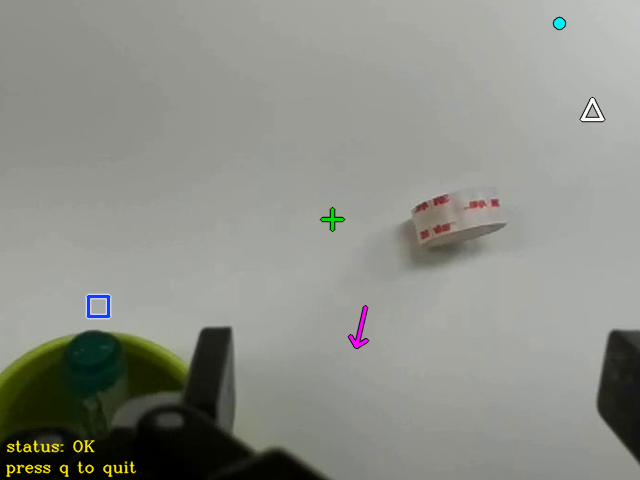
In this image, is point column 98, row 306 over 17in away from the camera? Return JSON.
{"answer": false}
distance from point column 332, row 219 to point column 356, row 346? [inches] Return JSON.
{"answer_in": 2.6}
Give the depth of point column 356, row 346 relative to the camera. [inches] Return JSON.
{"answer_in": 13.6}
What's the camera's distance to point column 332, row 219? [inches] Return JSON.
{"answer_in": 14.0}
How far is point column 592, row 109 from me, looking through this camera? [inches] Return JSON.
{"answer_in": 15.8}
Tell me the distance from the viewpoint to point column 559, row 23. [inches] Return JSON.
{"answer_in": 16.1}
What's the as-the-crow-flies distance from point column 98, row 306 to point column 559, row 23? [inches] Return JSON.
{"answer_in": 11.9}
